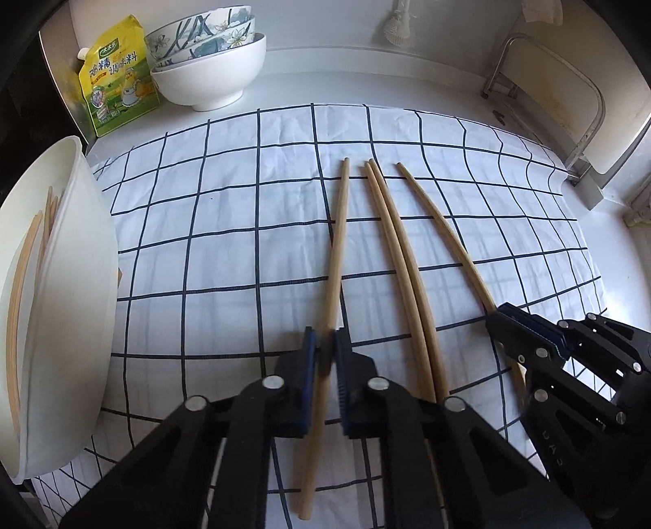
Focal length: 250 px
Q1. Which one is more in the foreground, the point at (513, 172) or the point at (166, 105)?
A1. the point at (513, 172)

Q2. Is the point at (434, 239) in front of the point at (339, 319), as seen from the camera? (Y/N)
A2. N

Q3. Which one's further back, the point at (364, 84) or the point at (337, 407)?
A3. the point at (364, 84)

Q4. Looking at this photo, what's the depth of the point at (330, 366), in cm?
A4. 12.2 centimeters

